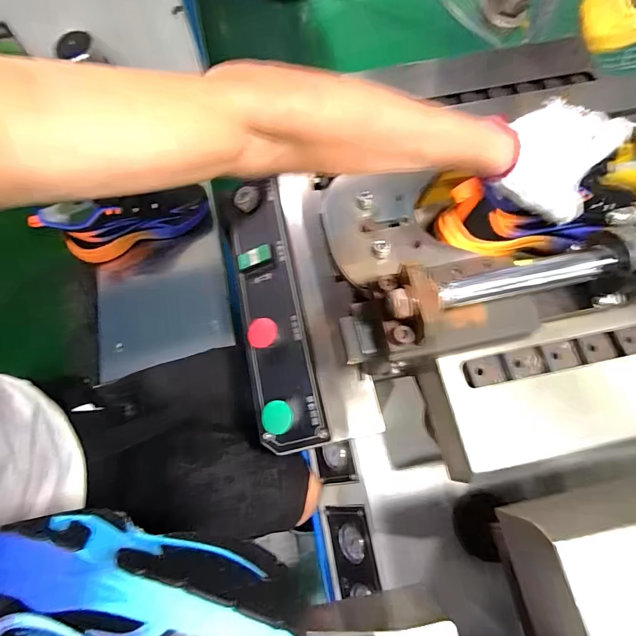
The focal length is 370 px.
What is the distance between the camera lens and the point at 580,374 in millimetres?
363

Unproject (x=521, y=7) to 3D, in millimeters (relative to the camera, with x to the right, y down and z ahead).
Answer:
(196, -299, 354)

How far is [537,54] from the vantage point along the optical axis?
0.539 meters

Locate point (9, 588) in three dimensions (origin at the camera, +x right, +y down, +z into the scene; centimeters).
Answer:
(-19.5, 17.1, 23.2)

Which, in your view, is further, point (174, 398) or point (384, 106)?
point (174, 398)

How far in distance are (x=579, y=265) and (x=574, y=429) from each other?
0.156 meters

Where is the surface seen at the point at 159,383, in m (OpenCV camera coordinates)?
(-0.259, 0.107, 0.602)

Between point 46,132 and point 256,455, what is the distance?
0.447 meters

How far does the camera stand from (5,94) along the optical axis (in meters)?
0.172

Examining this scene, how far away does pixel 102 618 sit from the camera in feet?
0.691

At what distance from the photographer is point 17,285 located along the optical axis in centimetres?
66.3

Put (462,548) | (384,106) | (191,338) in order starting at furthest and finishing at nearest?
(191,338), (462,548), (384,106)

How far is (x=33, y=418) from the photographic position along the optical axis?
0.423 m

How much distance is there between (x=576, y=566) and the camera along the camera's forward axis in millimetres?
224

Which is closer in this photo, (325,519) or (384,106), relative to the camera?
(384,106)

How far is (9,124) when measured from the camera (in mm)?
173

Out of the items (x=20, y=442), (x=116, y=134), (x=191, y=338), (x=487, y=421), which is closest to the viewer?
(x=116, y=134)

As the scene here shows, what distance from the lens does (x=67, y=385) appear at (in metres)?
0.511

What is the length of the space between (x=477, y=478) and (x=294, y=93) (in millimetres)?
513

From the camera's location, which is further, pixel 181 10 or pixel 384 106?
pixel 181 10

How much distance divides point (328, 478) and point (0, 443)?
43.0 cm

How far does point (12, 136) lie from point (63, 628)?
0.906 feet

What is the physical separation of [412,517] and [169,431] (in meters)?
0.364
